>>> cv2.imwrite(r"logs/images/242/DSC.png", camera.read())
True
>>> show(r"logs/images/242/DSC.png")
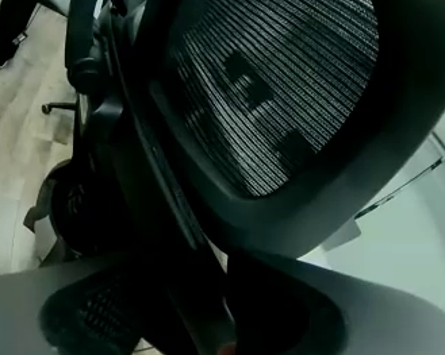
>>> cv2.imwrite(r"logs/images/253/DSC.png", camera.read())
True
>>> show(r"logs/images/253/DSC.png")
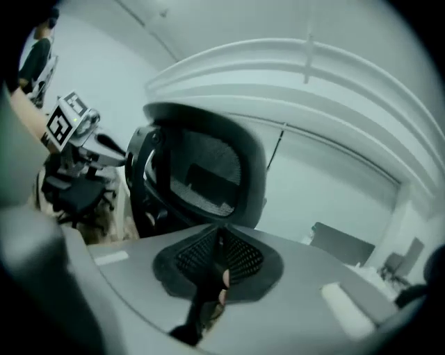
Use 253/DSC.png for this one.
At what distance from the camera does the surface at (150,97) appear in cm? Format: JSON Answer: {"answer_cm": 157.4}
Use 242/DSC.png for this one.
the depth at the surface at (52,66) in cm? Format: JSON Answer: {"answer_cm": 108.3}
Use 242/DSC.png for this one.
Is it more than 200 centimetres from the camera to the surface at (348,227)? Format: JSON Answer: {"answer": false}
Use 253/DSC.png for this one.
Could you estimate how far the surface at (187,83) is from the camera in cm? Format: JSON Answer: {"answer_cm": 111.3}
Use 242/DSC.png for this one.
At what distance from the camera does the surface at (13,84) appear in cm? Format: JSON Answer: {"answer_cm": 79.0}
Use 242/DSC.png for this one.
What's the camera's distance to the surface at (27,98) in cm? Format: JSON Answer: {"answer_cm": 85.6}
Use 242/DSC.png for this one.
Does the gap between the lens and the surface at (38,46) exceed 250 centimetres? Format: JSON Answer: {"answer": false}
